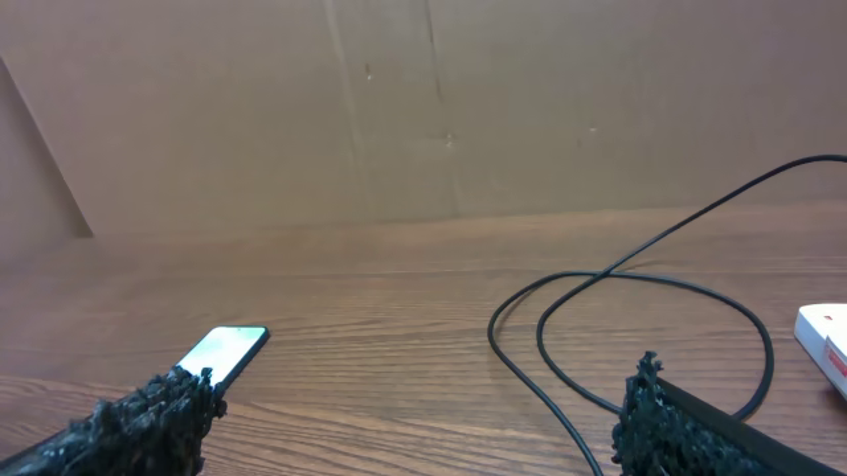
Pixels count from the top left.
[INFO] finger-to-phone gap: 40.2 cm
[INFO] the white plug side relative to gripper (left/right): right
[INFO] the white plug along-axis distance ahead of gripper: 18.6 cm
